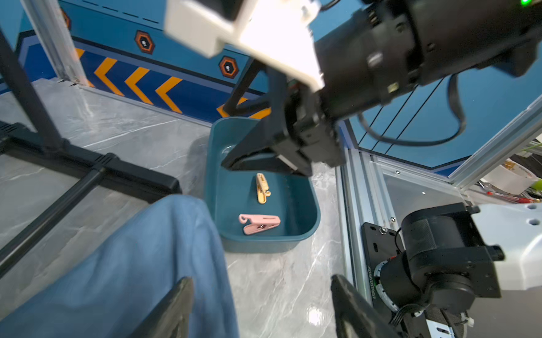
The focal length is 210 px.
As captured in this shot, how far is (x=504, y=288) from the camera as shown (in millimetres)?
203

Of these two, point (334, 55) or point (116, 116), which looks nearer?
point (334, 55)

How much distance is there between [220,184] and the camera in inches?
14.54

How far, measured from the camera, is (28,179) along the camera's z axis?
0.297 metres

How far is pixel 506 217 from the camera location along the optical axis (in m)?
0.213

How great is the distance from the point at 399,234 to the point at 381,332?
0.378m

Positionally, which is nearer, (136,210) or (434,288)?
(434,288)

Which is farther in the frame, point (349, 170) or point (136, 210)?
point (349, 170)

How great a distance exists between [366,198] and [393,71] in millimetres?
352

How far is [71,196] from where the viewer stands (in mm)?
268

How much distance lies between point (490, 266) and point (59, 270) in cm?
45.7

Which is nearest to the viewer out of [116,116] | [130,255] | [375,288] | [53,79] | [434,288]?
[130,255]

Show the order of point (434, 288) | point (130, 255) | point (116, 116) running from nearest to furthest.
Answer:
point (130, 255) < point (434, 288) < point (116, 116)

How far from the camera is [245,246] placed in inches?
10.39

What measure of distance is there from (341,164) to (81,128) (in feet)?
1.575

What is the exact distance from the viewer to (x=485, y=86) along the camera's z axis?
419 millimetres

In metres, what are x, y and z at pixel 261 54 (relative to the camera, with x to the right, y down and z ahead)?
(-0.005, -0.053, 0.101)

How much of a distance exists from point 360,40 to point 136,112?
1.598 ft

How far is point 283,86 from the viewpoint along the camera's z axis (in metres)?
0.138

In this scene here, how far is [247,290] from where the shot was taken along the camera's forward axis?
0.888ft

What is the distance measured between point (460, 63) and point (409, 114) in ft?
1.330

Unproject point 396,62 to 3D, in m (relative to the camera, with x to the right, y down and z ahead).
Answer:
(0.072, -0.058, 0.122)

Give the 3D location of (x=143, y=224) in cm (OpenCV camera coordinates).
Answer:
(-8.7, 3.6, 13.7)
